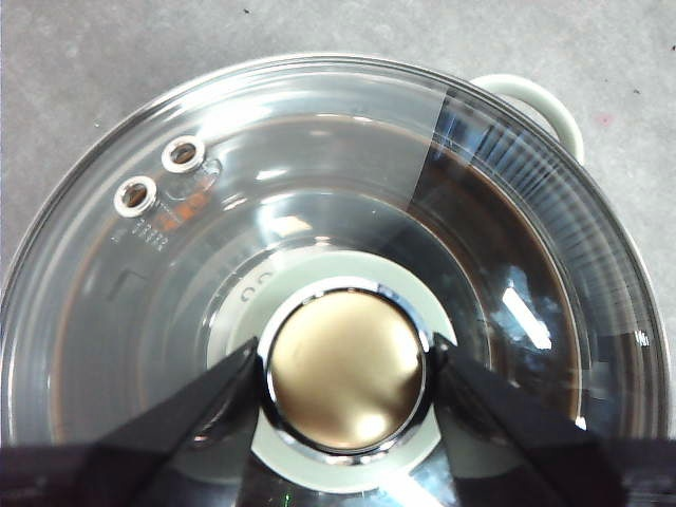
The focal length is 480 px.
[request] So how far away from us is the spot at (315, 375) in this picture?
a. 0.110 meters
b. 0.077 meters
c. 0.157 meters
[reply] a
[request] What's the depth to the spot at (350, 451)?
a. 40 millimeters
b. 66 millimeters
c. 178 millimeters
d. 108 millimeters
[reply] d
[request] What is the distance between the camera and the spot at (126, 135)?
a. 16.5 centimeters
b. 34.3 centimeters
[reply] a
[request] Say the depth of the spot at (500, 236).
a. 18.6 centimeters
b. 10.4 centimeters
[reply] a
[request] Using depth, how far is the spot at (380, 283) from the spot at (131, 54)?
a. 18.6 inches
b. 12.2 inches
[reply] b
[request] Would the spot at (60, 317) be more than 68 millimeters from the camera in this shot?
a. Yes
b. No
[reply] a
